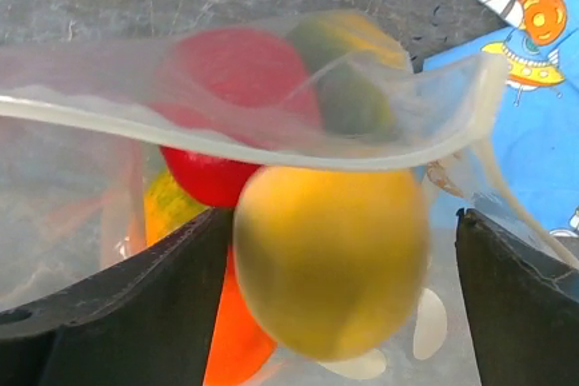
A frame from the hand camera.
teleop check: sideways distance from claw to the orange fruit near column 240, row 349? left: 1.8 in
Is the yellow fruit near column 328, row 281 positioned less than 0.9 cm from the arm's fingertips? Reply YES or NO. NO
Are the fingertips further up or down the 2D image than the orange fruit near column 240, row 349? up
